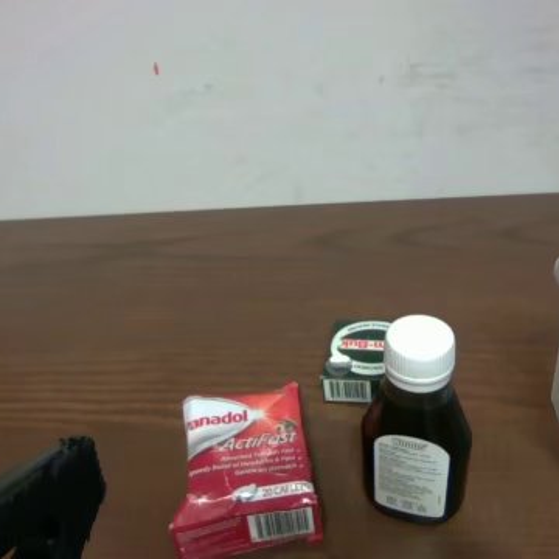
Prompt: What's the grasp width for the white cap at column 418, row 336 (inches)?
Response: 1.1 in

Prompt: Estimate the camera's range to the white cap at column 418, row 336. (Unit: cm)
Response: 21.3 cm

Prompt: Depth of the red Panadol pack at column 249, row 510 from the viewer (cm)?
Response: 23.6 cm

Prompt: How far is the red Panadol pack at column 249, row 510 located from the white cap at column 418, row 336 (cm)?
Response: 11.6 cm

